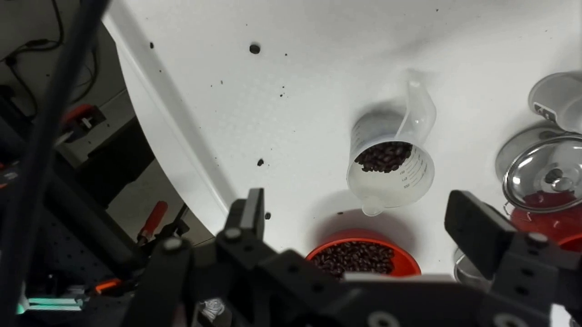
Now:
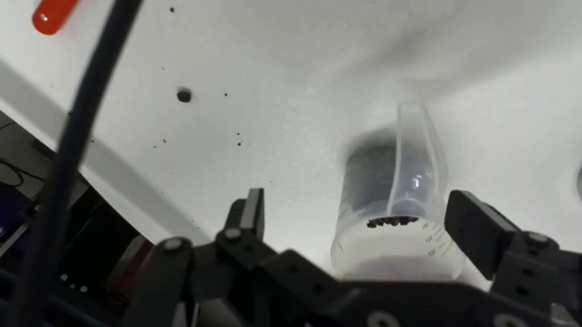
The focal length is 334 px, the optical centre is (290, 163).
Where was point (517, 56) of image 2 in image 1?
[478, 67]
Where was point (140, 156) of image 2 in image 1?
[196, 92]
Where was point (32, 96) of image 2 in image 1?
[127, 23]
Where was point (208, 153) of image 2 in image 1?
[254, 99]
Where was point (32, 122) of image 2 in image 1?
[122, 44]
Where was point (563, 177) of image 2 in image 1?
[492, 158]
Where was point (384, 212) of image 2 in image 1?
[393, 140]
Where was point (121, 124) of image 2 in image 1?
[192, 62]
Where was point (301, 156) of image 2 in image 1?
[324, 113]
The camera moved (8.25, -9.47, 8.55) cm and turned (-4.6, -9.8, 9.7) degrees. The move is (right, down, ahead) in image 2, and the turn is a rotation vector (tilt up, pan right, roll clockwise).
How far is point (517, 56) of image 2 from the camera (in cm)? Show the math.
In image 1: (478, 67)
Lens distortion: small
With the camera's turn undone = (478, 67) rotated by (4.6, 9.8, -9.7) degrees = (545, -17)
Disparity in y = -17 - 56 = -73 px
Pixels from centre = -17 - 163 = -180 px
Depth = (focal length * move down - pixels from centre * move ahead) / disparity = (334 * (-9.47) - (-180) * 8.55) / (-73) = (-3162.98 - (-1539)) / (-73) = -1623.98 / (-73) = 22.2 cm
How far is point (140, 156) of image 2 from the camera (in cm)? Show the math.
In image 1: (196, 92)
Lens distortion: small
With the camera's turn undone = (196, 92) rotated by (4.6, 9.8, -9.7) degrees = (241, 79)
Disparity in x = 241 - 140 = 101 px
Pixels from centre = 241 - 290 = -49 px
Depth = (focal length * move right - pixels from centre * move ahead) / disparity = (334 * 8.25 - (-49) * 8.55) / 101 = (2755.5 - (-418.95)) / 101 = 3174.45 / 101 = 31.4 cm
